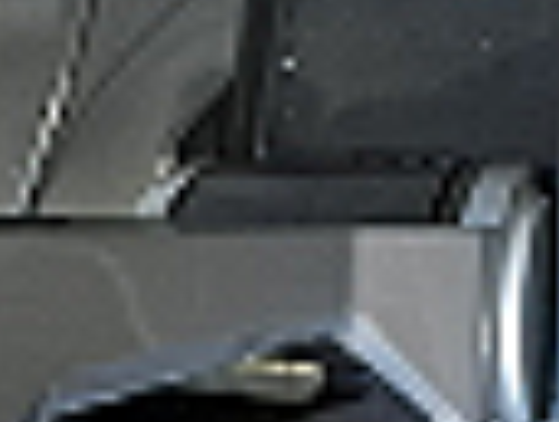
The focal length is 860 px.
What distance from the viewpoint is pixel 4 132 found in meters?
0.559

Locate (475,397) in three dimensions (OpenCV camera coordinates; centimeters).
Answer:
(7.1, 6.8, 30.5)

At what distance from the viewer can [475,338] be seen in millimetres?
301

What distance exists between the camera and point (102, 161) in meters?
0.518

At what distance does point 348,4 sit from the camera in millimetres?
489

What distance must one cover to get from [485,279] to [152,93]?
0.875 feet

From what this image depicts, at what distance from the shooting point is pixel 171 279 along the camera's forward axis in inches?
7.30

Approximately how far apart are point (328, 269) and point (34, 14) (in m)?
0.388

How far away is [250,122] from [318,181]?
0.135 m

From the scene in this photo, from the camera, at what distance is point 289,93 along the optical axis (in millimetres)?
494

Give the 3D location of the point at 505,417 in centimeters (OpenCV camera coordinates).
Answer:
(8.7, 7.9, 32.2)

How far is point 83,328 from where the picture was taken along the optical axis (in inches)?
6.58

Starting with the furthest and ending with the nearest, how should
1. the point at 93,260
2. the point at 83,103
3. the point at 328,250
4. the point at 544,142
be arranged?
the point at 83,103 → the point at 544,142 → the point at 328,250 → the point at 93,260

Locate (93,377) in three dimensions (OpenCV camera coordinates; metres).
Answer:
(-0.034, 0.031, 0.169)

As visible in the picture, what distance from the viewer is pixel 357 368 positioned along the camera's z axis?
268mm

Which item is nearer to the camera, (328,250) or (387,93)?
(328,250)

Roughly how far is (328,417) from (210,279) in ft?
0.254

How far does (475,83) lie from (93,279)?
316mm

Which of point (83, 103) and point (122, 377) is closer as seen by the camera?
point (122, 377)

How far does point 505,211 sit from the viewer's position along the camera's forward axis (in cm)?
32.2

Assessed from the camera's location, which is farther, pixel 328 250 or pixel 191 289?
pixel 328 250

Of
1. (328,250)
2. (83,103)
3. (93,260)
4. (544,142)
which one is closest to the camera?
(93,260)

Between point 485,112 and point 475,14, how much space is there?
5.7 centimetres
